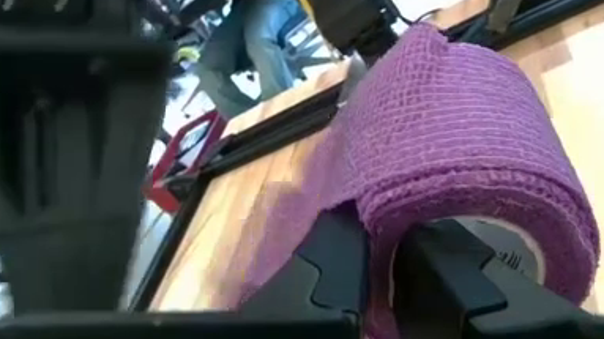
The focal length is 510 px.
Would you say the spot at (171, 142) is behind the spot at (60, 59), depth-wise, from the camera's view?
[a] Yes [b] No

a

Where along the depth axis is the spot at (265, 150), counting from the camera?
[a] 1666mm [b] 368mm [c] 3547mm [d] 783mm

d

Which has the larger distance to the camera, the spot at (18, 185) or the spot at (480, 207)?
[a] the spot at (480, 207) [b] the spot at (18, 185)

b

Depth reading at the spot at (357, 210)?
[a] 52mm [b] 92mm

b

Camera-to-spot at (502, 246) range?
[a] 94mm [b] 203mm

a

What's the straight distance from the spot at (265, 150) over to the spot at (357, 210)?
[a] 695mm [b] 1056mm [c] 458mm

a

